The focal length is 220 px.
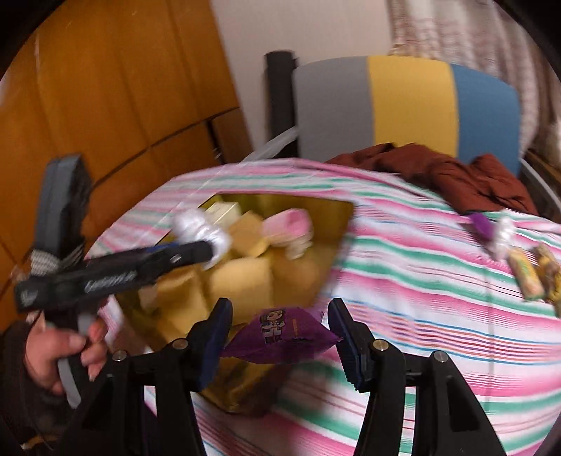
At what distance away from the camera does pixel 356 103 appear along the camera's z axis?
738 millimetres

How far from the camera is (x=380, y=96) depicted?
2.194 ft

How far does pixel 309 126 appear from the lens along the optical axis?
908 millimetres

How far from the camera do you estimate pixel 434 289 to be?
201 millimetres

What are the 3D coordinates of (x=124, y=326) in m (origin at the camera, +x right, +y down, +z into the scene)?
(-0.245, 0.128, 0.261)

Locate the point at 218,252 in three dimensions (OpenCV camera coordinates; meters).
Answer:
(-0.052, 0.006, 0.181)

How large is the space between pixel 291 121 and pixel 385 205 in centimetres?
92.0

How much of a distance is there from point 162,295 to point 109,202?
2.465ft

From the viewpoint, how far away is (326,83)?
2.490 feet

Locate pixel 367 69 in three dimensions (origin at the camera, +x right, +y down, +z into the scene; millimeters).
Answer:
(379, -749, 632)

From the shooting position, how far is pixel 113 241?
1.657 ft

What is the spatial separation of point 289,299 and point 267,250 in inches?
3.71

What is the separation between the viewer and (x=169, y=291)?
22.0 cm

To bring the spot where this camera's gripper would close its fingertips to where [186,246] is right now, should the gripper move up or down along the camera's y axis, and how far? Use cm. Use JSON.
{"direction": "up", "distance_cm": 3.6}

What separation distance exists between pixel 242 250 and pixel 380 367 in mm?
258

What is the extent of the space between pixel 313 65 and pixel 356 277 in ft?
3.360

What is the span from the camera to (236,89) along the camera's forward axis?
1159 mm

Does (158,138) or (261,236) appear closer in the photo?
(261,236)

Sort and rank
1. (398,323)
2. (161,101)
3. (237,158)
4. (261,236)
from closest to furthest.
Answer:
(398,323)
(261,236)
(161,101)
(237,158)

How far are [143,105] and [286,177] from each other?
31.48 inches

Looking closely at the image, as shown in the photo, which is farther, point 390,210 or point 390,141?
point 390,141

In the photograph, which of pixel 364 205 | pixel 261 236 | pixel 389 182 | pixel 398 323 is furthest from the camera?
pixel 389 182

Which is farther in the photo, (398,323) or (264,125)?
(264,125)

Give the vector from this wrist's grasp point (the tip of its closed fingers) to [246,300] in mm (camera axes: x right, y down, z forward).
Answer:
(-32, 15, 68)

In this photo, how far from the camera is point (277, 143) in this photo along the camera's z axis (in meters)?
0.831

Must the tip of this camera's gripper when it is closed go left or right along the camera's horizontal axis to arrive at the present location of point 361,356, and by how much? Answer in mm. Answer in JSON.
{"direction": "right", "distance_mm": 31}

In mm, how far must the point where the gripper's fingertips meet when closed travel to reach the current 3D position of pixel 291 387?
102
